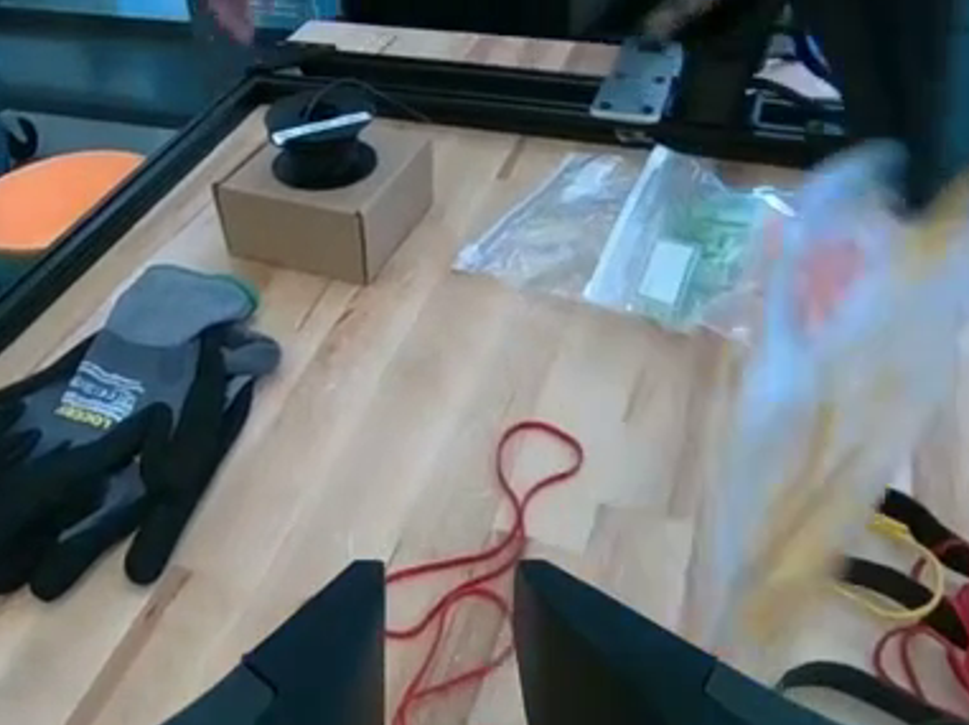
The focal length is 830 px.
How far left/right, up/down and in/out from the fingertips is the small cardboard box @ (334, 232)?
[1] right 4.1 cm / up 1.4 cm / forward 41.9 cm [2] left 4.1 cm / up 1.4 cm / forward 41.9 cm
[2]
From the tips of the fingers, how far forward along the approach axis is the glove @ (80, 456)?
[1] 10.4 cm [2] 28.3 cm [3] 17.1 cm
[2]
Operator question: is the glove @ (80, 456) to the gripper's left in this view?
[1] No [2] Yes
[2]
